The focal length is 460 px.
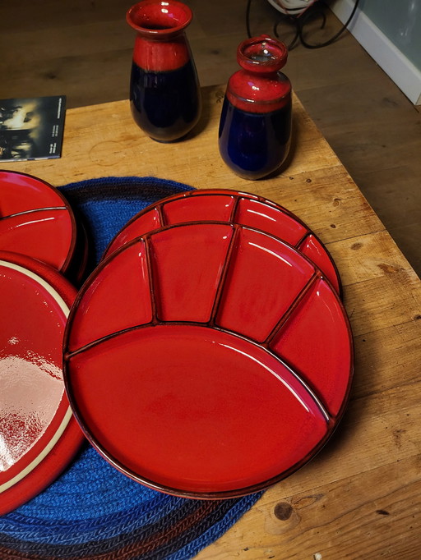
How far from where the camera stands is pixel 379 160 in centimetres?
152

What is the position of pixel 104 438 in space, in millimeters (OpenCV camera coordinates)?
(-112, 169, 490)

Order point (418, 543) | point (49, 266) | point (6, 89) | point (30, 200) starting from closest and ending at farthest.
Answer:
point (418, 543) → point (49, 266) → point (30, 200) → point (6, 89)

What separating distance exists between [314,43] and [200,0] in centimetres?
60

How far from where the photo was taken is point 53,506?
533mm

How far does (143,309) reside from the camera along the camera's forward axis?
564 millimetres

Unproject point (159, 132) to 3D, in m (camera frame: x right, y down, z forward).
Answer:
(-0.09, -0.26, 0.81)

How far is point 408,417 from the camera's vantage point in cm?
58

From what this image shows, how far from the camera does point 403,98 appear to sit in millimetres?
1711

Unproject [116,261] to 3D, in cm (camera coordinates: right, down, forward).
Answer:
(-12, -2, 57)

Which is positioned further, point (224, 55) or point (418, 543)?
point (224, 55)

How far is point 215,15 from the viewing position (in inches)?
80.7

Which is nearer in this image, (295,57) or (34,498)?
(34,498)

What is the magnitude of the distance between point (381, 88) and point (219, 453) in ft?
5.48

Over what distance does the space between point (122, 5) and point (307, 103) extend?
105cm

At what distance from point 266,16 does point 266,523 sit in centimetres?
205

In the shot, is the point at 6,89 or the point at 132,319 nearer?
the point at 132,319

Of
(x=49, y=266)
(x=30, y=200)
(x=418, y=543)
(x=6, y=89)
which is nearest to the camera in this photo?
(x=418, y=543)

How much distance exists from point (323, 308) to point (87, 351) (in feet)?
0.91

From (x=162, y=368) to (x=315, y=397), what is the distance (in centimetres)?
17

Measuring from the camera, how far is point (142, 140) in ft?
2.85

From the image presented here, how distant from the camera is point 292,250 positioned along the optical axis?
0.56 m

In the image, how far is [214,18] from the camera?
2.03m
